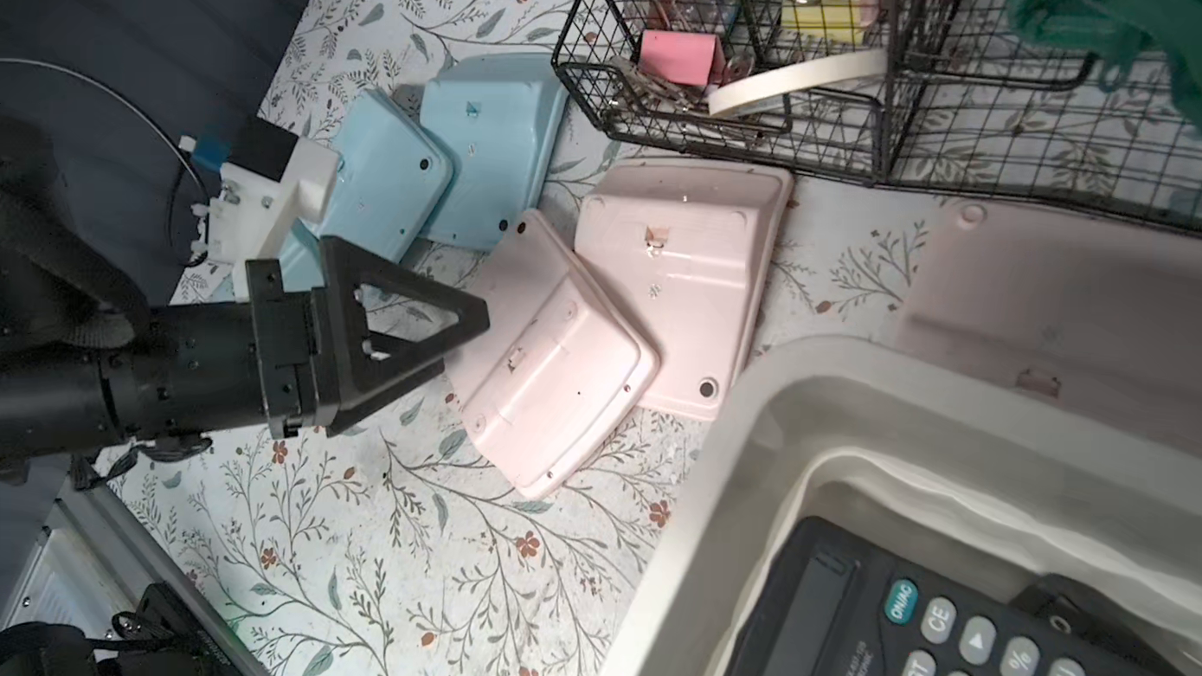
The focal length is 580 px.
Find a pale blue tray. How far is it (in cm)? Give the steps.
Position in the image: (491, 114)
Edge pixels: (493, 55), (493, 246)
Size in pixels = 246 - 55 = 191 px
True size ≈ 14.5 cm
Distance = focal length × true size / size in pixels = 580 × 14.5 / 191 = 44.0 cm
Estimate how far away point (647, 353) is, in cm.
32.6
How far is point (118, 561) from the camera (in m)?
0.538
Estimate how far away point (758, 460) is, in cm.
19.0
